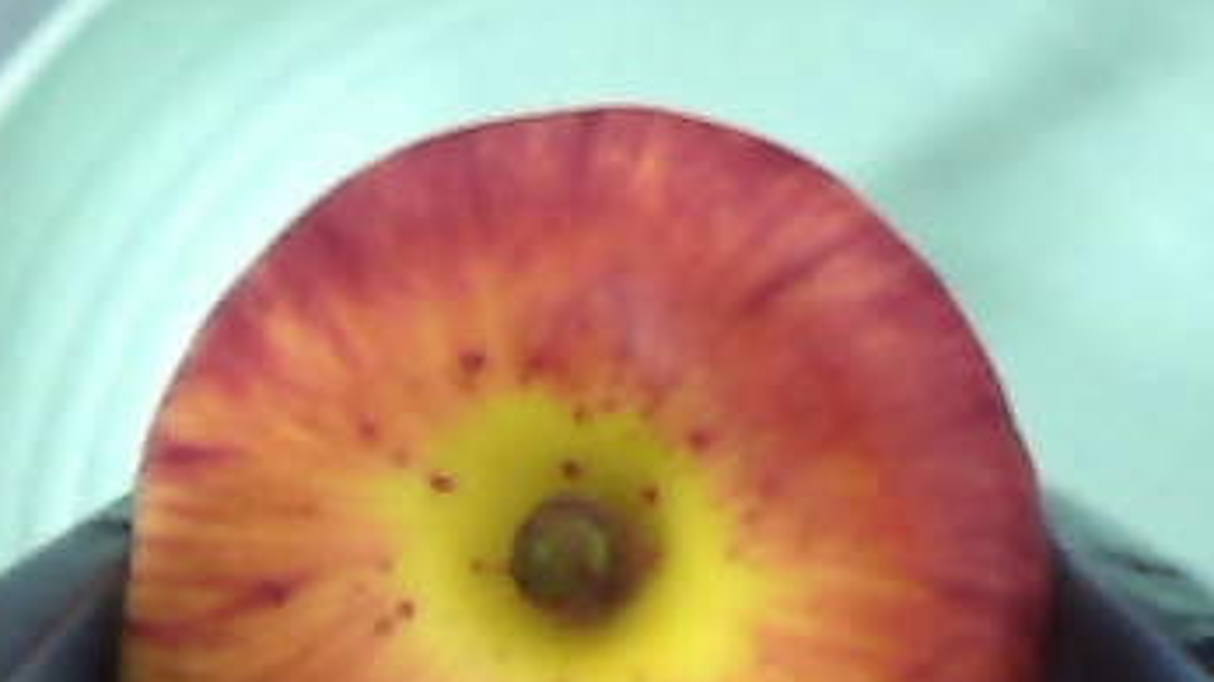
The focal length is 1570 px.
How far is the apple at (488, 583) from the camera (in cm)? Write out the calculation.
Actual size ~ 6.1 cm
Opposite edges: (126, 599), (1052, 559)
Apparent size = sqrt((1052 - 126)**2 + (599 - 559)**2) = 927 px
Depth = focal length * actual size / apparent size = 1570 * 6.1 / 927 = 10.3 cm
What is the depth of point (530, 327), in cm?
10.1
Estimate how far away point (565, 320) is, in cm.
10.1
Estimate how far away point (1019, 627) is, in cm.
10.3
